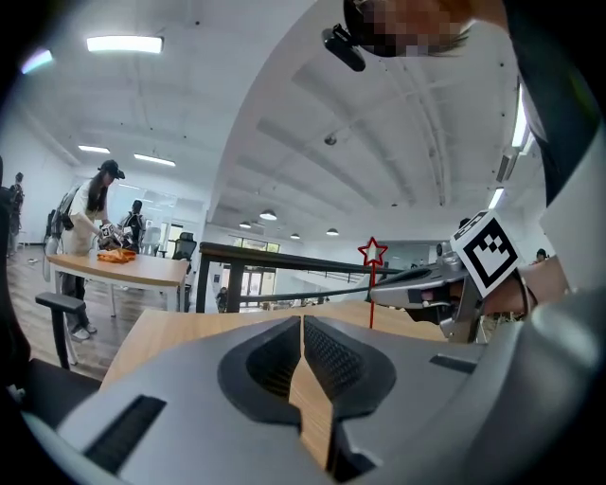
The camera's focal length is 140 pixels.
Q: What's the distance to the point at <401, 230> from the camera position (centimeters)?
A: 528.3 centimeters
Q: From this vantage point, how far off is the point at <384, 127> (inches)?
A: 86.2 inches
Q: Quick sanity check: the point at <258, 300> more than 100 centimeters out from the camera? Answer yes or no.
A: no
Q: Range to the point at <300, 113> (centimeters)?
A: 228.4 centimeters
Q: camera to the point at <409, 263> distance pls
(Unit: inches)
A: 212.2 inches
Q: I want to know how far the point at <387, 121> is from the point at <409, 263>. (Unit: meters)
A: 5.577 meters
